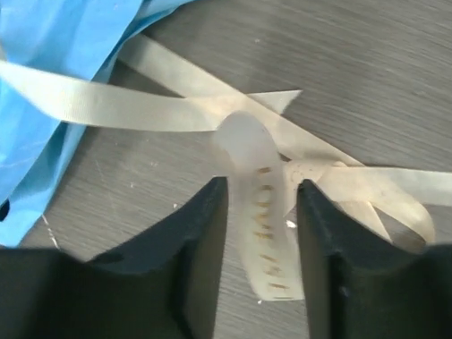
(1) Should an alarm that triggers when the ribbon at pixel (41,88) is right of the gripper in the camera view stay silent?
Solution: yes
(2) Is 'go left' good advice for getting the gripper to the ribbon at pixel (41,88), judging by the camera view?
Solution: yes
